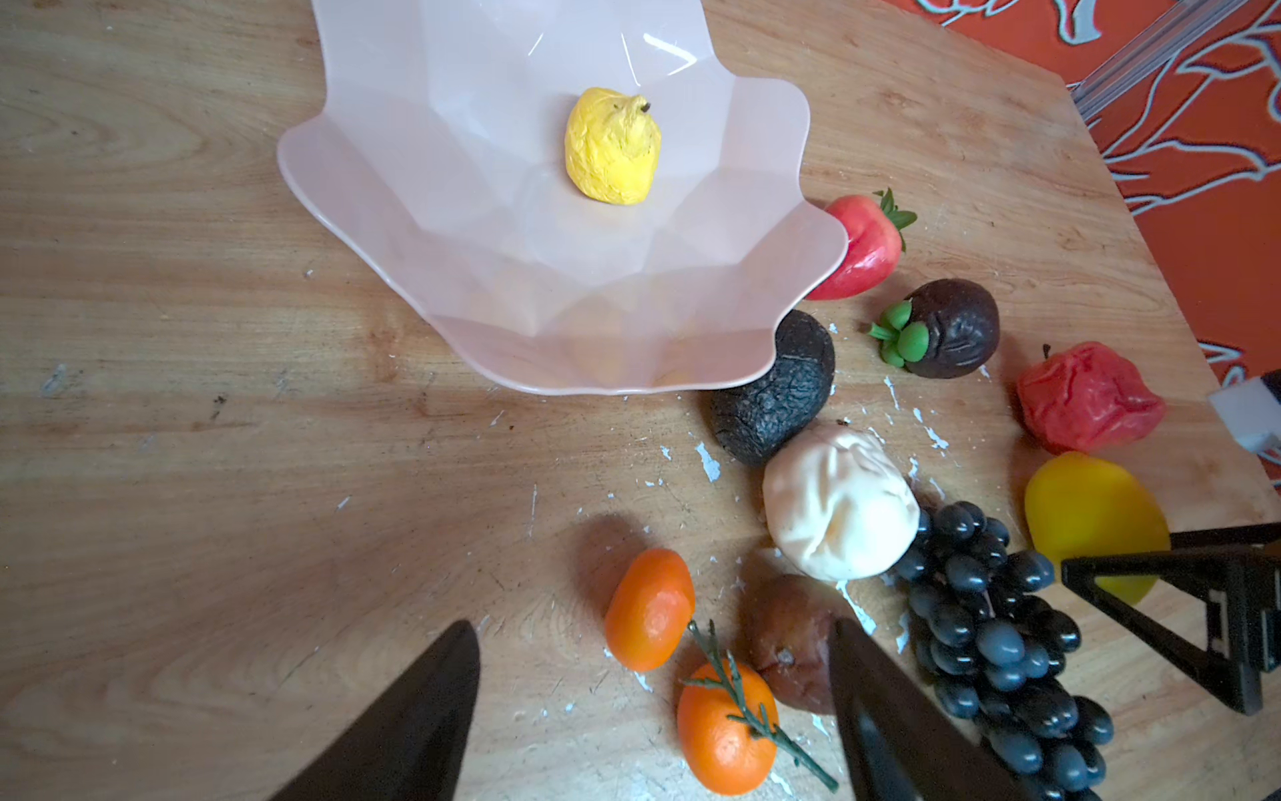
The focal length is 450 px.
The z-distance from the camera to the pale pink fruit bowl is twenty-four centimetres.
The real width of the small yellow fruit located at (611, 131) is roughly five centimetres.
